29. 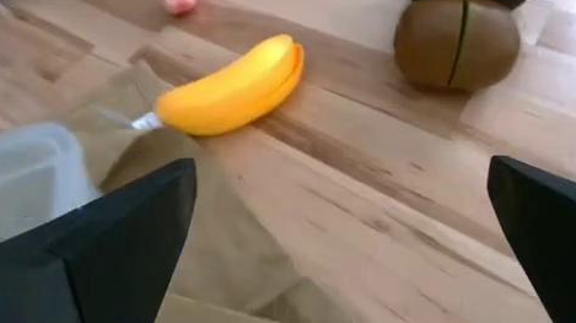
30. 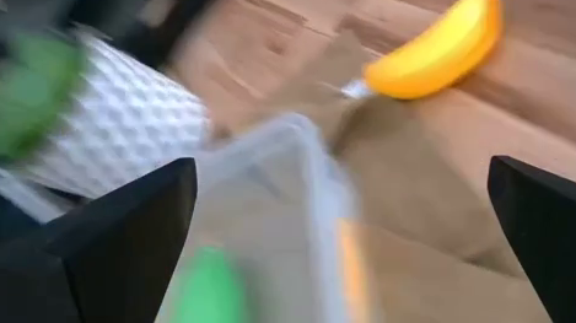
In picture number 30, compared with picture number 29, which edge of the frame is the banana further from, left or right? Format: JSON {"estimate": "left"}
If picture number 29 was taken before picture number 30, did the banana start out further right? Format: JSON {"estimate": "no"}
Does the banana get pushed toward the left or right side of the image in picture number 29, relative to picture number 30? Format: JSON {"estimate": "left"}
